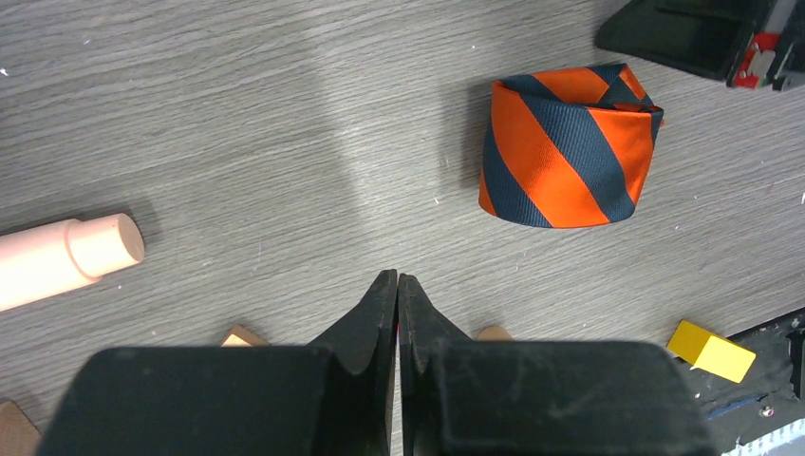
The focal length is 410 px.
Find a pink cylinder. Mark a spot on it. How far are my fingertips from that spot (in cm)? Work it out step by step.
Where the fingertips would meet: pixel (393, 279), depth ≈ 14.9 cm
Pink cylinder: pixel (60, 256), depth ≈ 17.5 cm
Forward = object depth - fingertip depth = 17.5 - 14.9 = 2.6 cm
Right of the fingertips ≈ -14.5 cm
Down from the fingertips ≈ -0.7 cm
Total distance = √(forward² + right² + down²) = √(2.6² + (-14.5)² + (-0.7)²) = 14.7 cm
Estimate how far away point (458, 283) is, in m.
0.255
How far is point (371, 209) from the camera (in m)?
0.231
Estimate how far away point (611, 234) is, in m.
0.272
